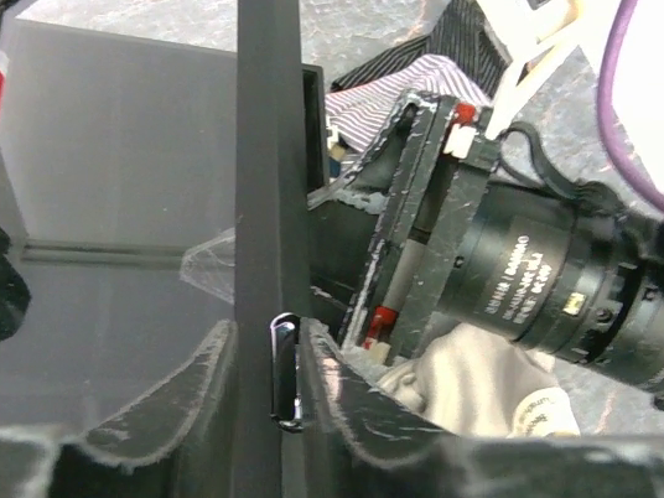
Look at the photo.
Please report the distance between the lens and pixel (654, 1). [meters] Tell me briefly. Pixel (654, 1) appears at a camera distance of 0.659 meters.
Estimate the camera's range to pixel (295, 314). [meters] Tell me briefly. The depth of pixel (295, 314) is 0.145 meters.
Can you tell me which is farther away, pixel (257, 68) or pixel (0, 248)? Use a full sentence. Ranking pixel (257, 68) and pixel (0, 248) by depth, the farther comes out as pixel (0, 248).
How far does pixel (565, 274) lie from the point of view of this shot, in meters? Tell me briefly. Judging by eye, pixel (565, 274) is 0.183 meters from the camera.
